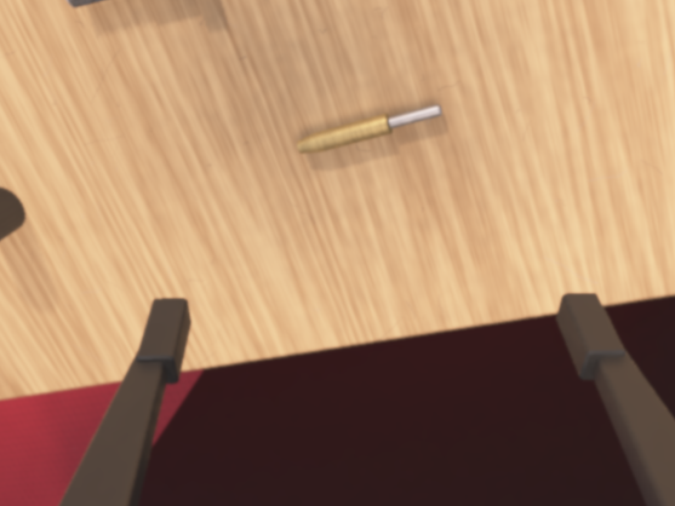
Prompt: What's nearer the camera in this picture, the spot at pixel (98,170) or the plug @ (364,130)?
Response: plug @ (364,130)

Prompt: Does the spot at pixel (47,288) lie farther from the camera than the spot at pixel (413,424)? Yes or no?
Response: no

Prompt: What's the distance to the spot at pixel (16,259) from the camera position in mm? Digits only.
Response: 304

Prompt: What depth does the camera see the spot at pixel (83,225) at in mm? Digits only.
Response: 286

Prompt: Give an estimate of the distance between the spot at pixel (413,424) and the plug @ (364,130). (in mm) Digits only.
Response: 568

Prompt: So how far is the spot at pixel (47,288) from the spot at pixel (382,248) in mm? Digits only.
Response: 157

